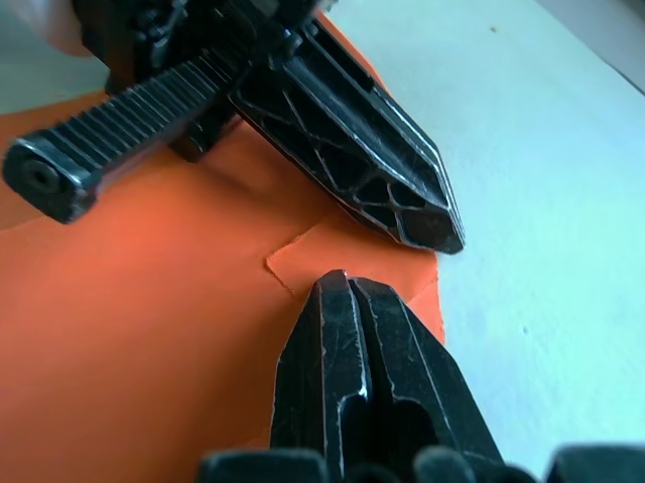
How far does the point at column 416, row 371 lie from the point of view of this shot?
About 62 millimeters.
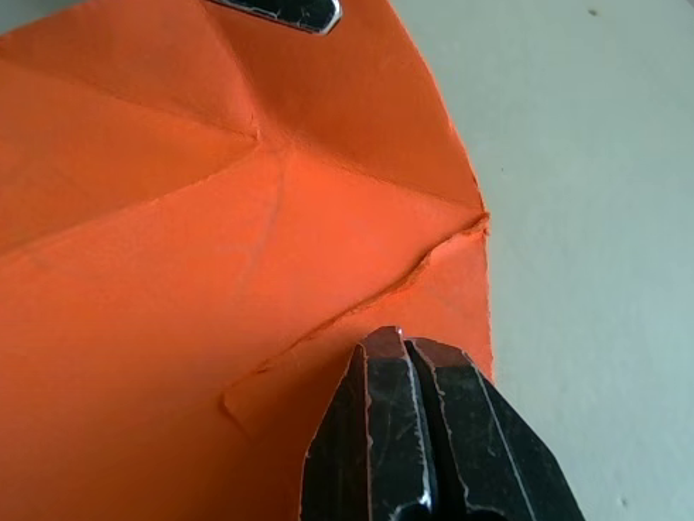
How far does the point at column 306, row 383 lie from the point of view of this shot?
About 100 millimeters.
